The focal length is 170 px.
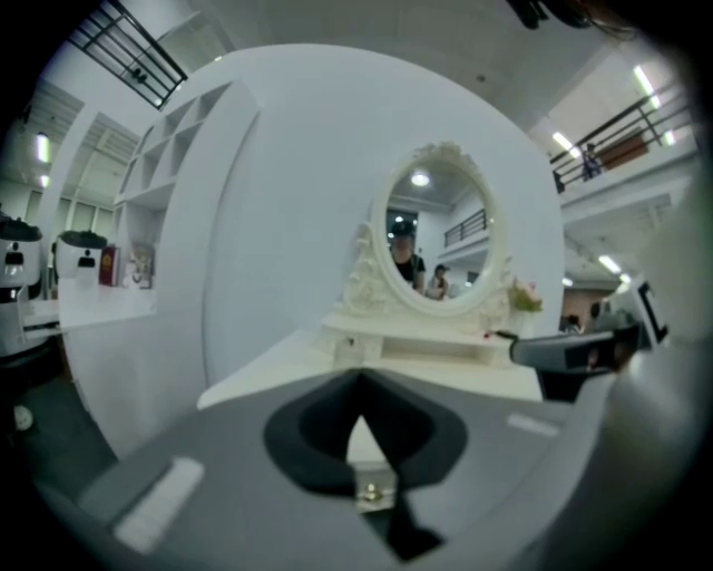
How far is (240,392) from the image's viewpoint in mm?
231

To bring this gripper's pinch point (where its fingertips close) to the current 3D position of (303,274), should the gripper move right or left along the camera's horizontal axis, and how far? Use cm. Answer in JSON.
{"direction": "left", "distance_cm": 21.2}

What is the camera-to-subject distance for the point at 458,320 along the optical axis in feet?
1.786

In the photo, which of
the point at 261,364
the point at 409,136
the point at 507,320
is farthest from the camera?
the point at 409,136

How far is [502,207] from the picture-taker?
1.739 feet

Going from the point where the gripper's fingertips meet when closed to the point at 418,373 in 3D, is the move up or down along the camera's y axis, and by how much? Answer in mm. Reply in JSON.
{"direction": "down", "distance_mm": 180}

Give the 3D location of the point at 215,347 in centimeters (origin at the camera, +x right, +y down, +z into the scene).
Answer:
(-67.2, 29.2, 62.8)

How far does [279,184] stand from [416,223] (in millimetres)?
590

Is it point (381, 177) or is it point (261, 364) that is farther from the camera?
point (381, 177)

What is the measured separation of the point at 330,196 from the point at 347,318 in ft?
1.528

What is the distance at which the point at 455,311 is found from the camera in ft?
1.776

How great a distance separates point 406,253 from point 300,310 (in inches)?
17.75

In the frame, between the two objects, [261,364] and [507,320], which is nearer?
[261,364]

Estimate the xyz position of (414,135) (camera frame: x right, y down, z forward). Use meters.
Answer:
(0.261, -0.688, 0.595)

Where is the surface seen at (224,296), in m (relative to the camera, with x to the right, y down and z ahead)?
(-0.582, 0.046, 0.622)

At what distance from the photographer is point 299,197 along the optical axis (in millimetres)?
611

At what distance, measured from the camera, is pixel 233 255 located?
61.9cm

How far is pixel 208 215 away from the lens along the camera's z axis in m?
0.567

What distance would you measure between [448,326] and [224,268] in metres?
0.933

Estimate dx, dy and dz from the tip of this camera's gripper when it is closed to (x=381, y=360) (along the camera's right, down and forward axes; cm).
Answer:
(6.0, 16.2, 34.4)

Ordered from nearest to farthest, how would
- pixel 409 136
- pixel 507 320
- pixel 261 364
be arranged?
pixel 261 364, pixel 507 320, pixel 409 136

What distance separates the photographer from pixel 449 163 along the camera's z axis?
558 mm

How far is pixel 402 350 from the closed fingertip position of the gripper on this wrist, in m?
0.485

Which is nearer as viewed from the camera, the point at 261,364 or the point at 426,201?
the point at 261,364

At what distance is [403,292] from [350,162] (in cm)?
57.0

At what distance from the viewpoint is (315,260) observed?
24.12 inches

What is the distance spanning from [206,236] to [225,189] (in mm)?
251
